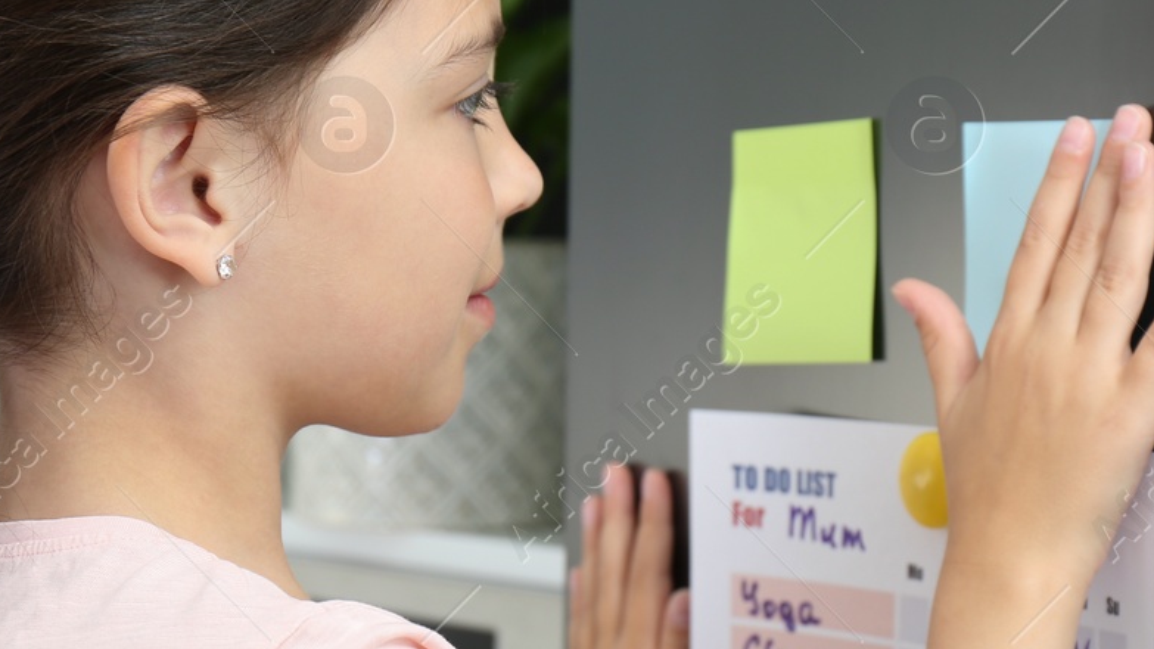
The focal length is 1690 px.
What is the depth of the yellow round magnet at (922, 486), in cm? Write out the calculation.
Edges: (922, 432), (930, 529)
Real size ≈ 3.9 cm
Apparent size = sqrt((930 - 922)^2 + (529 - 432)^2) = 97 px
Distance from the camera = focal length * real size / apparent size = 1690 * 3.9 / 97 = 67.9 cm
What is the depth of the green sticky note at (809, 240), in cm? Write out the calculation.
Edges: (802, 123), (802, 364)
Real size ≈ 10.3 cm
Apparent size = 364 - 123 = 241 px
Distance from the camera = focal length * real size / apparent size = 1690 * 10.3 / 241 = 72.2 cm
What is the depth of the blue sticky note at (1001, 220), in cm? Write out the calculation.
Edges: (1058, 120), (977, 349)
Real size ≈ 9.2 cm
Apparent size = sqrt((1058 - 977)^2 + (349 - 120)^2) = 243 px
Distance from the camera = focal length * real size / apparent size = 1690 * 9.2 / 243 = 64.0 cm
